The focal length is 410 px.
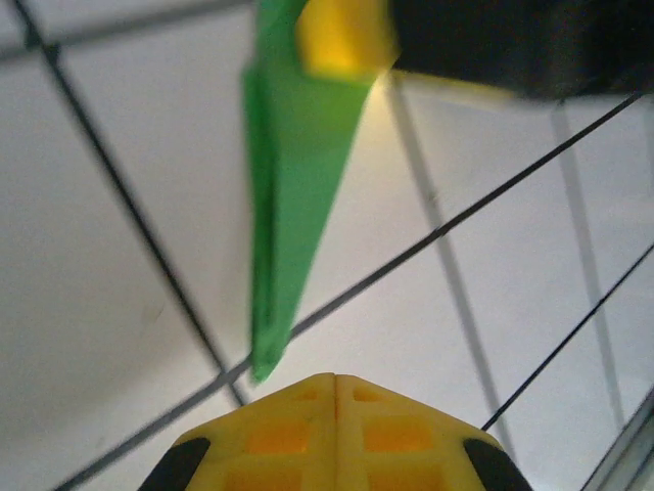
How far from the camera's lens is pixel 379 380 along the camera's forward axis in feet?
0.517

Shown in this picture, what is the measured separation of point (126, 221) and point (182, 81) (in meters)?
0.042

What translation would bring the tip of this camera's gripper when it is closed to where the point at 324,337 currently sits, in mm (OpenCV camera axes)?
(-2, -3, 50)

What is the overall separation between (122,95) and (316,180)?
0.202ft

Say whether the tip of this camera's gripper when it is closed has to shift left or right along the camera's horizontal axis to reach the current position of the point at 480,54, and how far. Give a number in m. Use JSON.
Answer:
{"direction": "right", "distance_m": 0.032}

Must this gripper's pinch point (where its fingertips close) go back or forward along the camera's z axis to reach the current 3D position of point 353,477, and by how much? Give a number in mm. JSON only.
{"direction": "back", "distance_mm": 39}

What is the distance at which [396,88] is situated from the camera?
0.497 feet

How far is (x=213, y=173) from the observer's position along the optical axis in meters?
0.119

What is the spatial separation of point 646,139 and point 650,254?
7.7 cm

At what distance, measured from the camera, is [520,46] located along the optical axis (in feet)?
0.263

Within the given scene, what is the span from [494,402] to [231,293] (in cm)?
14.6

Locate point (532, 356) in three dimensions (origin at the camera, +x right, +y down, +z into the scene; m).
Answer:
(0.109, 0.057, 0.210)

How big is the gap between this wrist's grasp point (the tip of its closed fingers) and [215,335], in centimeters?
4.7

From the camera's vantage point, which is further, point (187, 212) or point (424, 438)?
point (187, 212)

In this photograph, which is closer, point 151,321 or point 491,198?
point 151,321

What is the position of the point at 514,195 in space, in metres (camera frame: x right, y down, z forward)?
(0.090, -0.025, 0.192)

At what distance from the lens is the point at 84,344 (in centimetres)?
10.5

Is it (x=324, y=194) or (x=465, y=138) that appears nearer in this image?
(x=324, y=194)

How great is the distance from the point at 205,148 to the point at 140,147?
18mm

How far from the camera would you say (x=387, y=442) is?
0.072 metres

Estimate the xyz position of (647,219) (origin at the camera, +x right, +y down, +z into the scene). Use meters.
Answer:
(0.214, -0.019, 0.266)

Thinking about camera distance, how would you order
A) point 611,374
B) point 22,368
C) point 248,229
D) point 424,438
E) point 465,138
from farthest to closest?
1. point 611,374
2. point 465,138
3. point 248,229
4. point 22,368
5. point 424,438

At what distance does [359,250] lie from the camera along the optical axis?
14.8 cm

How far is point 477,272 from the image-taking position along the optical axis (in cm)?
18.2

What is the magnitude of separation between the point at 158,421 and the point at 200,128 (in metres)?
0.086

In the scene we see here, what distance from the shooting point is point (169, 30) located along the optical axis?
11.0 cm

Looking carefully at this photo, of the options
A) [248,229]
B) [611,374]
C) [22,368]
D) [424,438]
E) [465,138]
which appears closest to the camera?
[424,438]
